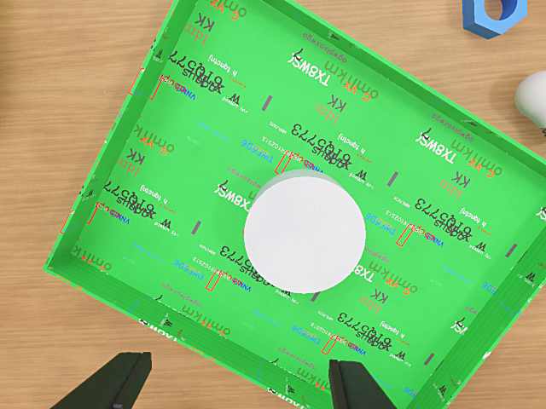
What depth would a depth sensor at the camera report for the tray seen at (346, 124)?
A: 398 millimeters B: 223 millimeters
B
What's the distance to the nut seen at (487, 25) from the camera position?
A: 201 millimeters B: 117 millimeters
A
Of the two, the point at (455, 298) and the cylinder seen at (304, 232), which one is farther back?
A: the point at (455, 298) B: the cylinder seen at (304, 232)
A
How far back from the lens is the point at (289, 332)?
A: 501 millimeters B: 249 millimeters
B
